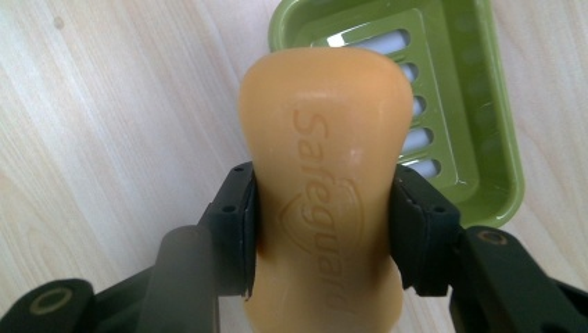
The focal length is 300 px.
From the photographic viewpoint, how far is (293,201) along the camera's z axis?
0.071m

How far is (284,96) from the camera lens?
2.61 inches

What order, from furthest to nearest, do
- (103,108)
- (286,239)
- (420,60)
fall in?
(103,108) > (420,60) > (286,239)

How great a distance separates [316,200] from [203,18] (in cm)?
13.9

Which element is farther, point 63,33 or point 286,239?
point 63,33

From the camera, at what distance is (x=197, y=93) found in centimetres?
16.9

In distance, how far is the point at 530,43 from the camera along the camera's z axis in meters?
0.160

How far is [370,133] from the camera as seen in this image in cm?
6.6

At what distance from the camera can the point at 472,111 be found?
0.143m

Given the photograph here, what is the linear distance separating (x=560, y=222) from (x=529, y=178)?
33 mm

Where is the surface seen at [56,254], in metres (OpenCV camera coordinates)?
(-0.152, 0.057, 0.191)

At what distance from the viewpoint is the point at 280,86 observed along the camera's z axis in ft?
0.220

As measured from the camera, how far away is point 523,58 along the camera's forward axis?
0.528 feet

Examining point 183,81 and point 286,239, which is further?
point 183,81

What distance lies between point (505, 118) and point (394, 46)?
0.201 ft

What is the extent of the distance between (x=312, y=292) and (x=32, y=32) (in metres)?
0.208

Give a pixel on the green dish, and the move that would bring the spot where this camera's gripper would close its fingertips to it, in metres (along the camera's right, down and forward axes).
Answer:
[486,139], offset (0.081, -0.019, 0.028)

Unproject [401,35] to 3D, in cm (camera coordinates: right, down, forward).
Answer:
(5.4, -6.6, 15.1)
